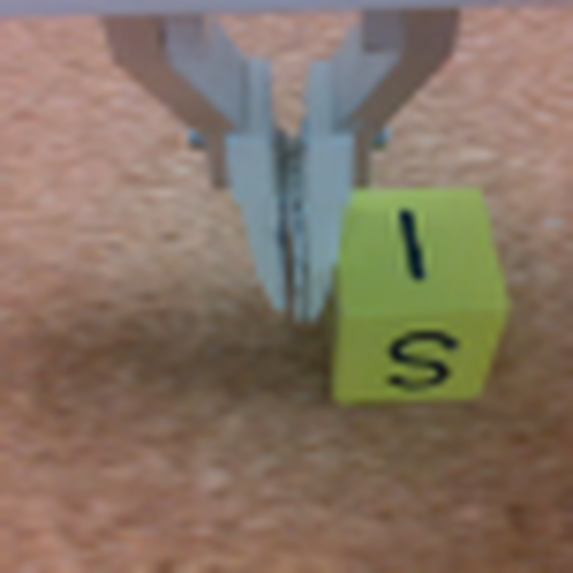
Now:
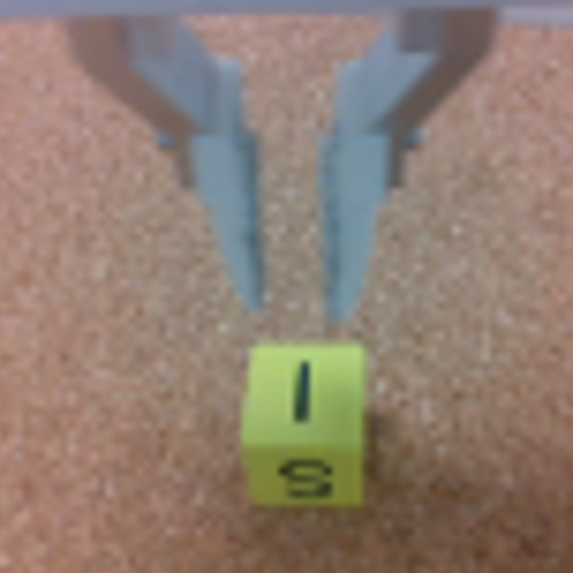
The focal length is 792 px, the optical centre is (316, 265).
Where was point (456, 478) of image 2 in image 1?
out of view
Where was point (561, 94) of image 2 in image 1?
out of view
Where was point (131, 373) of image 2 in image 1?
hidden
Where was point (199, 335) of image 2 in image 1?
hidden
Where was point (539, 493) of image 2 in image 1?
out of view
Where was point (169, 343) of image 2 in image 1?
hidden
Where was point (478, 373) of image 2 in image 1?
out of view
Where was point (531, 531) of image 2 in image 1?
out of view
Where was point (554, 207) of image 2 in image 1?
out of view
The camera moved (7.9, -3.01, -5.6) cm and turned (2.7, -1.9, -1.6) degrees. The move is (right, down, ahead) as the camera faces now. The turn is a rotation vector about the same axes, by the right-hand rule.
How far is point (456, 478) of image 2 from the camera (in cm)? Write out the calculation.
In image 1: out of view, so can't triangulate
Depth by eye ≈ 24.8 cm
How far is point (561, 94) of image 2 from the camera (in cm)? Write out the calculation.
In image 1: out of view, so can't triangulate
Depth by eye ≈ 37.0 cm
